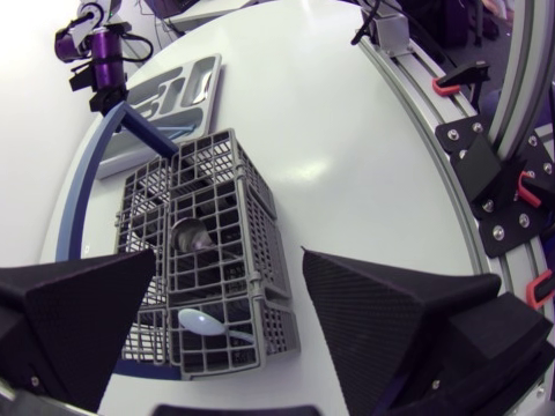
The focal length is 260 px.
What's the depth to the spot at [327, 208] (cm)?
31 centimeters
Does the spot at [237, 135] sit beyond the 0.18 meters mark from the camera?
Yes
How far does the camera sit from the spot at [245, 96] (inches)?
18 inches
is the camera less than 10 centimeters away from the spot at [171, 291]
No
